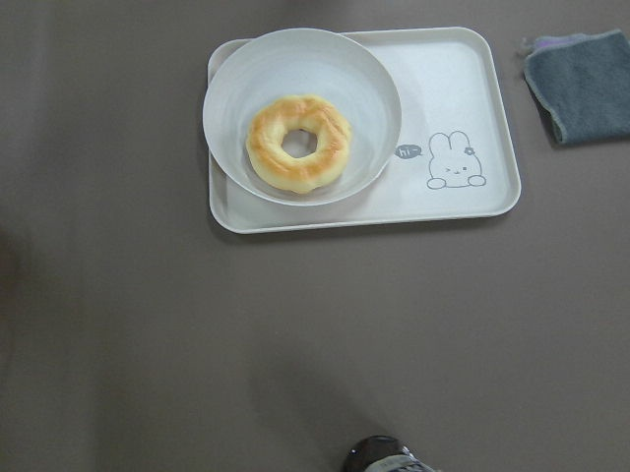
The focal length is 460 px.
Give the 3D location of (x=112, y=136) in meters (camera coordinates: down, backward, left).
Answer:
(-0.102, -0.454, 0.201)

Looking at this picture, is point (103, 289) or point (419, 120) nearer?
point (103, 289)

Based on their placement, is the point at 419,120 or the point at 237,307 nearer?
the point at 237,307

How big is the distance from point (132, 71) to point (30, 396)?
32.4 cm

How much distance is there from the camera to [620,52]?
0.477m

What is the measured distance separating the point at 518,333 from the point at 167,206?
0.339 m

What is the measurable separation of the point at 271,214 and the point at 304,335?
116 mm

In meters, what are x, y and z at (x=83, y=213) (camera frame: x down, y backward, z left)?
(-0.023, -0.431, 0.219)

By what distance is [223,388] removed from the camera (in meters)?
0.388

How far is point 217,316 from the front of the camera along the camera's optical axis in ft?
1.329

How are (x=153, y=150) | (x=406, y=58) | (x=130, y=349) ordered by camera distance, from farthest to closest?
(x=406, y=58)
(x=153, y=150)
(x=130, y=349)

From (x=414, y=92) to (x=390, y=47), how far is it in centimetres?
5.9

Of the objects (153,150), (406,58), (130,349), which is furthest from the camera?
(406,58)

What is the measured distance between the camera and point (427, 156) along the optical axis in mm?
448

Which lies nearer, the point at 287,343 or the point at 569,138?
the point at 287,343

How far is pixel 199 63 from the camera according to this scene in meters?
0.474

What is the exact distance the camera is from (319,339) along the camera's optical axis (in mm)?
399

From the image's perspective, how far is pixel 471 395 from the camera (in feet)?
1.268

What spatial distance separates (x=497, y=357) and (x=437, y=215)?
13.6 centimetres

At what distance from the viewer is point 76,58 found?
1.571 ft

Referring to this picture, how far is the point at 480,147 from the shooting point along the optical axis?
45.1 centimetres

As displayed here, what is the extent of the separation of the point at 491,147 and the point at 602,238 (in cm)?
13.3

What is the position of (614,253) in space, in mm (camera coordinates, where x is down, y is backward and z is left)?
(14, -423, -277)
